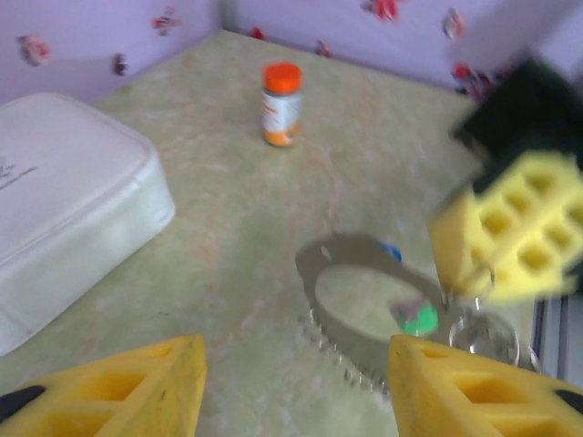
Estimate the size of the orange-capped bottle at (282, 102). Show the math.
True size ~ 11.4 cm
Opposite edges: (281, 146), (283, 63)
Apparent size = sqrt((283 - 281)**2 + (146 - 63)**2) = 83 px
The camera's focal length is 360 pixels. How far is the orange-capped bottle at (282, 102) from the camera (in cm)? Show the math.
Distance from the camera = focal length * true size / apparent size = 360 * 11.4 / 83 = 49.4 cm
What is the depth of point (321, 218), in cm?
45.1
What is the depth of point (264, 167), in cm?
50.9
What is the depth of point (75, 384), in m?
0.065
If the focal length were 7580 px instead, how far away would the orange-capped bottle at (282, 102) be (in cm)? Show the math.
Distance from the camera = focal length * true size / apparent size = 7580 * 11.4 / 83 = 1041.1 cm
